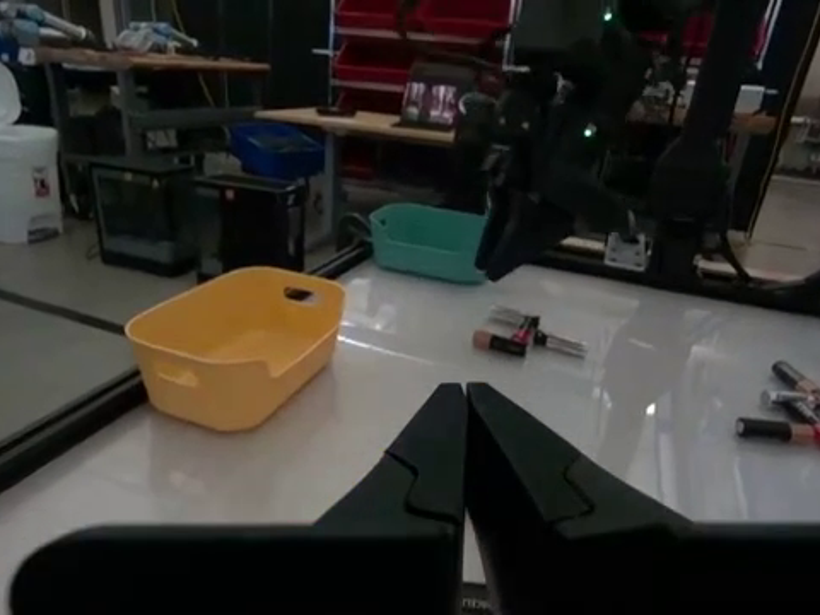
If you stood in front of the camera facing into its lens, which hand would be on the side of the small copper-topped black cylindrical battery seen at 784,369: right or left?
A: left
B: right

A

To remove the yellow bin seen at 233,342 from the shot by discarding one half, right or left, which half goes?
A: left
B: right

A

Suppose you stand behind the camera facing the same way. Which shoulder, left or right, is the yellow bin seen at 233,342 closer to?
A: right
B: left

B

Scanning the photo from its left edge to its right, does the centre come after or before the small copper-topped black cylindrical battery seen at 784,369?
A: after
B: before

B

